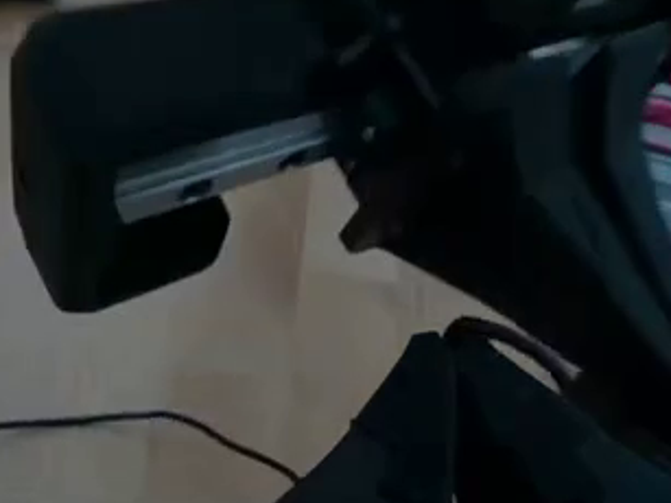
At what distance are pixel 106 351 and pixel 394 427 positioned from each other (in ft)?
0.705

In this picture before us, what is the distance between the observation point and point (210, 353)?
0.900 ft

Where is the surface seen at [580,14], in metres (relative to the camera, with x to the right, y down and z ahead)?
(0.053, -0.051, 0.150)

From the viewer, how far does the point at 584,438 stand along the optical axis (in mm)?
69

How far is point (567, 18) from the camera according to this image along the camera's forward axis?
147 millimetres

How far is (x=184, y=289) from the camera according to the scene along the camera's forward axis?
28.9 centimetres

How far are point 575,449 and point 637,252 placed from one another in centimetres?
8.2

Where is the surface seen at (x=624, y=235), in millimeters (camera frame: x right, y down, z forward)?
(58, -3, 139)

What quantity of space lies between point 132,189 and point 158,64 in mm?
20

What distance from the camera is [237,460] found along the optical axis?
0.822 feet

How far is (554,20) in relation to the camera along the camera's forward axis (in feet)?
0.473

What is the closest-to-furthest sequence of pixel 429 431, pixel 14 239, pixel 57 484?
pixel 429 431 → pixel 57 484 → pixel 14 239

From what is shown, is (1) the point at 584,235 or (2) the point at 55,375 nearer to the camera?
(1) the point at 584,235

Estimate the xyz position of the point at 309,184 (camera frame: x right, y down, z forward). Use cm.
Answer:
(-1.2, -3.1, 33.5)

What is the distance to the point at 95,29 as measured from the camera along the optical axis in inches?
3.88

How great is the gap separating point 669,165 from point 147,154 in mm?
323

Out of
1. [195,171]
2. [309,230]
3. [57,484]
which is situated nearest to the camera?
[195,171]

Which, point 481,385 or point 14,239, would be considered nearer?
point 481,385

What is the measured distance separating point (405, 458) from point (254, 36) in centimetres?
6.9

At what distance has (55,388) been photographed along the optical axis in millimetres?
256

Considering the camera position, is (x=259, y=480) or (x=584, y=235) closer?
(x=584, y=235)

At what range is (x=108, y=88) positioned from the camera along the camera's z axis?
0.097 metres

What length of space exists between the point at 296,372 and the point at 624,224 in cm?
16.3
